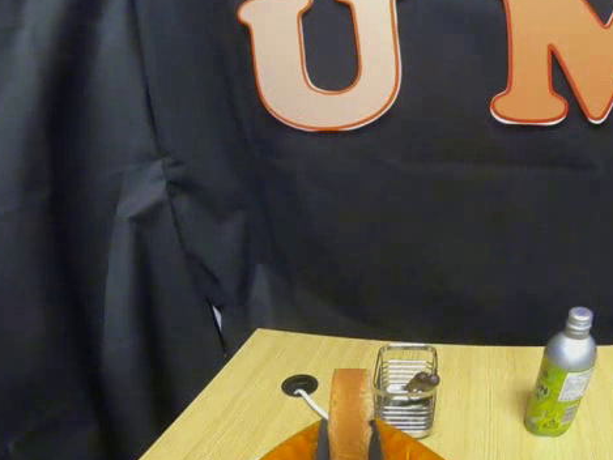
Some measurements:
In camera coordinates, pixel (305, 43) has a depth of 0.669 meters.
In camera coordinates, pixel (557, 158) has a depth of 0.556 meters.
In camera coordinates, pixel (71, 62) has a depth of 0.623 meters.
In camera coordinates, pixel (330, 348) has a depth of 0.680 meters.
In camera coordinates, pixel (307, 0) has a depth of 0.636 meters.
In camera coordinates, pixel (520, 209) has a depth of 0.611 meters.
